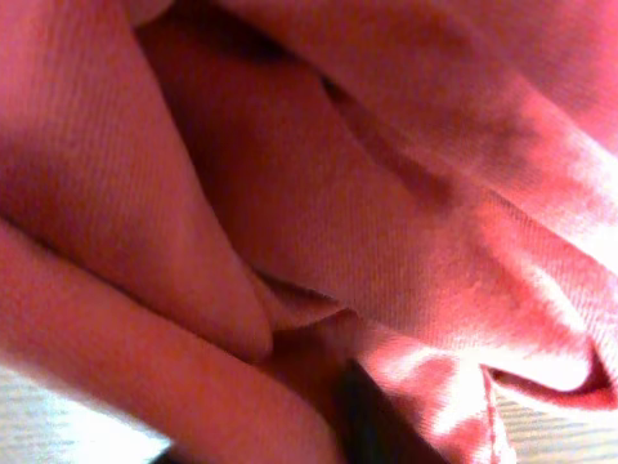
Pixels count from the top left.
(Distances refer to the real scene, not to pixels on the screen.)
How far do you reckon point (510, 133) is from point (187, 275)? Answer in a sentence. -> A string stretched from point (510, 133) to point (187, 275) would measure 6.6cm.
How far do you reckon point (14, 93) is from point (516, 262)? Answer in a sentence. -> A string stretched from point (14, 93) to point (516, 262) would measure 9.5cm.
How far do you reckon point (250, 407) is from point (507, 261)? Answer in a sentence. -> A string stretched from point (250, 407) to point (507, 261) would measure 6.1cm.
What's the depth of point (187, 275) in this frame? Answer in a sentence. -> Looking through the camera, point (187, 275) is about 6.8cm away.
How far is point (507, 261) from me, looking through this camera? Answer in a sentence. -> The depth of point (507, 261) is 9.0cm.
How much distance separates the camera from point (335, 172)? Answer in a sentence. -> Looking through the camera, point (335, 172) is about 7.8cm away.
